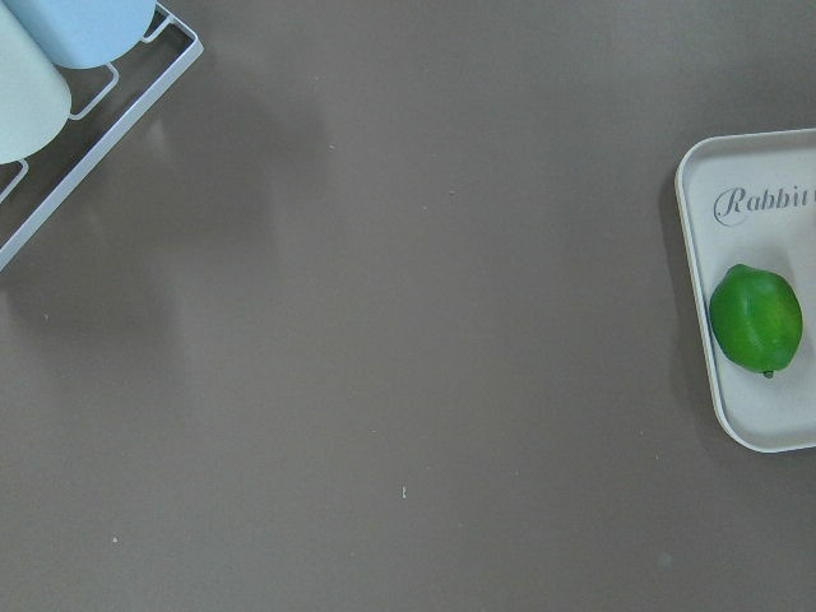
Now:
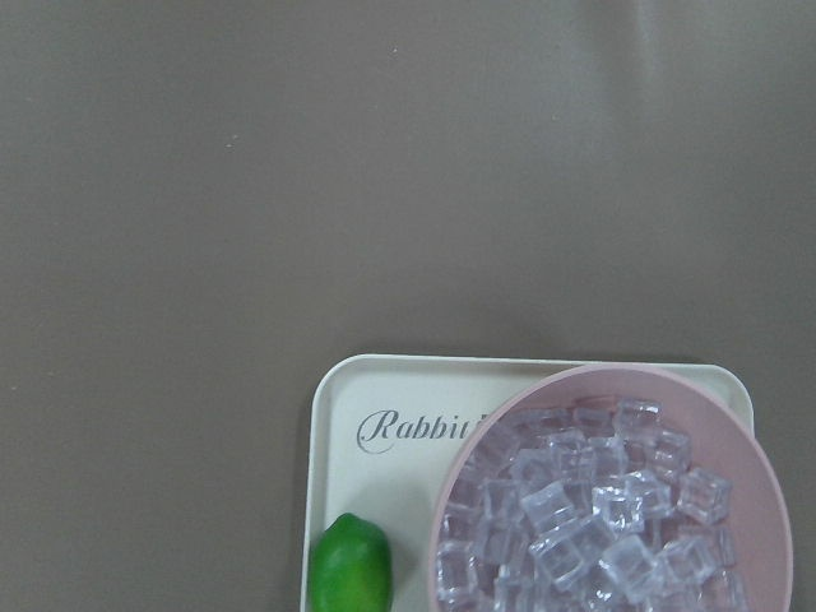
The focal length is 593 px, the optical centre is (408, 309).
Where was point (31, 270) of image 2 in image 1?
[417, 111]
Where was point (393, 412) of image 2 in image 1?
[740, 189]
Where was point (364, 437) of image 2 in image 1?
[720, 213]
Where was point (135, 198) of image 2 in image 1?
[486, 39]
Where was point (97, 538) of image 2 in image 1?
[518, 321]
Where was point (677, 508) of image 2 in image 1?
out of view
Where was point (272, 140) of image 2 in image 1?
out of view
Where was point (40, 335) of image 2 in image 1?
[436, 162]
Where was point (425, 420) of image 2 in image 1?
[769, 193]
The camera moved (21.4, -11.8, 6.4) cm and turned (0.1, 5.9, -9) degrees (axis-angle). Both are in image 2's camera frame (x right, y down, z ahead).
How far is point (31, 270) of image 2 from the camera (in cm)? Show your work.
In image 1: (417, 111)
Lens distortion: small
With the camera's turn undone = (417, 111) rotated by (-0.1, -5.9, 9) degrees = (387, 111)
Disparity in x = 387 − 31 = 356 px
Pixels from centre = 387 − 408 = -21 px
Depth = (focal length × move right − pixels from centre × move ahead) ÷ disparity = (593 × 21.4 − (-21) × 6.4) ÷ 356 = (12690.2 − (-134.4)) ÷ 356 = 12824.6 ÷ 356 = 36.0 cm
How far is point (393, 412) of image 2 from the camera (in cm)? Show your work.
In image 1: (740, 189)
Lens distortion: small
With the camera's turn undone = (740, 189) rotated by (-0.1, -5.9, 9) degrees = (678, 242)
Disparity in x = 678 − 393 = 285 px
Pixels from centre = 678 − 408 = 270 px
Depth = (focal length × move right − pixels from centre × move ahead) ÷ disparity = (593 × 21.4 − 270 × 6.4) ÷ 285 = (12690.2 − 1728) ÷ 285 = 10962.2 ÷ 285 = 38.5 cm
